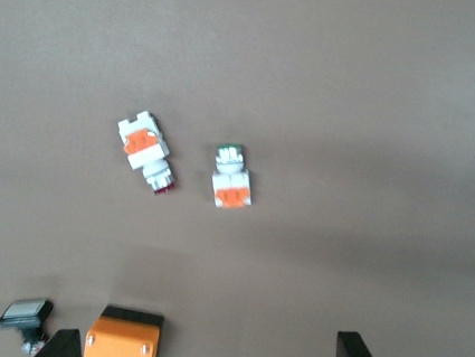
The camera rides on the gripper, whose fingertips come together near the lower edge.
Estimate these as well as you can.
How far is it, along the gripper's heading, from the fingertips to the red button seen at (146, 150)? Answer in a sentence. -> The approach depth from the fingertips to the red button seen at (146, 150) is about 28.4 cm.
How far is it, along the gripper's heading, from the fingertips to the orange box seen at (123, 354)? Answer in a sentence. -> The approach depth from the fingertips to the orange box seen at (123, 354) is about 27.7 cm.
How far is it, along the gripper's heading, from the fingertips to the pale cap seen at (22, 316)? Answer in a sentence. -> The approach depth from the fingertips to the pale cap seen at (22, 316) is about 31.3 cm.
How far do I need to slide sideways to line up with the orange box seen at (123, 354)? Answer in a sentence. -> The lateral offset of the orange box seen at (123, 354) from the gripper fingertips is 10.8 cm to the left.
Need to align with the red button seen at (146, 150): what's my horizontal and vertical correction? Answer in a sentence. -> To point right at the red button seen at (146, 150), I need to shift 8.1 cm to the left and 7.9 cm up.
The gripper must shift which way to line up with the pale cap seen at (22, 316), left or right? Answer in a sentence. -> Relative to the gripper, the pale cap seen at (22, 316) is on the left.
